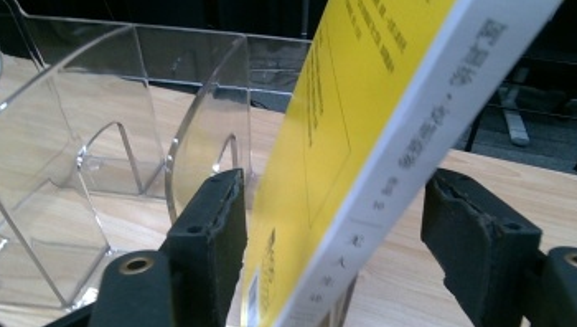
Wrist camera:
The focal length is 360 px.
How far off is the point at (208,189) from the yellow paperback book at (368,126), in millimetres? 43 mm or so.
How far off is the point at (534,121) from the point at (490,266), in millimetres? 1969 mm or so.
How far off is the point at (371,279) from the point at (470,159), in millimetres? 184 mm or so.
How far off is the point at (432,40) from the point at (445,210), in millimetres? 40 mm or so.
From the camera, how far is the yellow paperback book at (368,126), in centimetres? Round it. Close to 9 cm.
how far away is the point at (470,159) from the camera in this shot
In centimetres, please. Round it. Maybe 35 cm.
